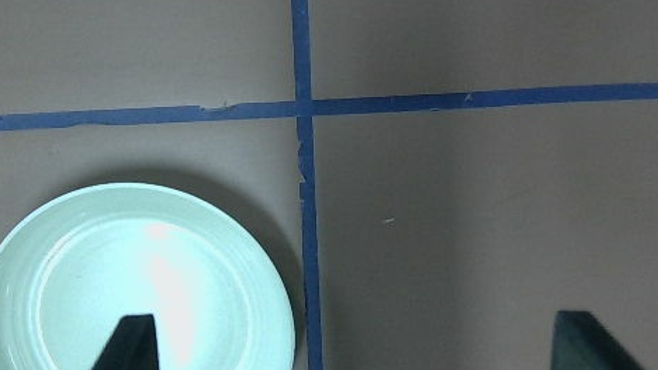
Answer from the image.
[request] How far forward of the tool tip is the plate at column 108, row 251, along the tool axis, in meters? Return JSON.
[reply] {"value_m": 0.244}
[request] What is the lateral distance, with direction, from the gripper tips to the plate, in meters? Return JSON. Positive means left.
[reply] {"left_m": 0.141}
